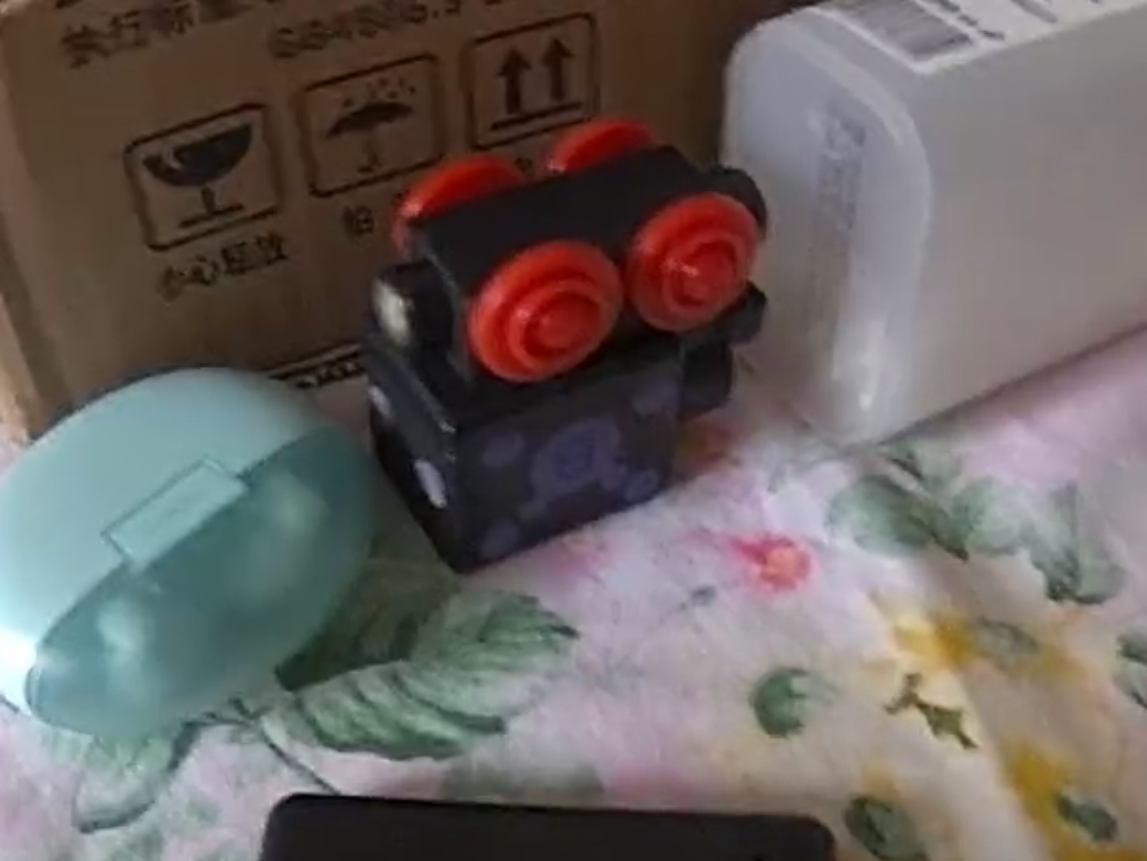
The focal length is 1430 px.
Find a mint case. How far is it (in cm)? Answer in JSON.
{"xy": [161, 555], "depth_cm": 17.0}
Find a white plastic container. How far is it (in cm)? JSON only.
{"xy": [1002, 163], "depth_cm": 17.2}
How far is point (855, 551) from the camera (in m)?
0.20
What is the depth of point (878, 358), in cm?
19.1
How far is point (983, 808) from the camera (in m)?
0.17
